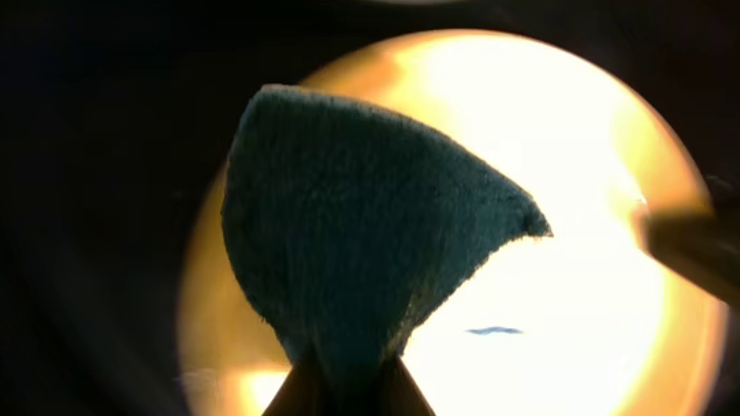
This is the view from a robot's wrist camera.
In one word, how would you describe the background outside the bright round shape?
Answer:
Dark.
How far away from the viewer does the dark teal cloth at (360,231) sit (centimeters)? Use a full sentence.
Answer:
Seen from the camera, the dark teal cloth at (360,231) lies at a depth of 8.5 centimeters.
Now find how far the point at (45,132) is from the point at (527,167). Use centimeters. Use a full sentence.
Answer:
The straight-line distance between the point at (527,167) and the point at (45,132) is 16.8 centimeters.
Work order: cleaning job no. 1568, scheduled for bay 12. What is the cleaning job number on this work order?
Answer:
Job no. 1568.
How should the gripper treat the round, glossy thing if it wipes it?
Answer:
It should wipe gently with light pressure so the round thing isn't knocked or scratched.
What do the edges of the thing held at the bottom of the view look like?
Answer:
They look slightly fuzzy, like the edge of a soft fabric.
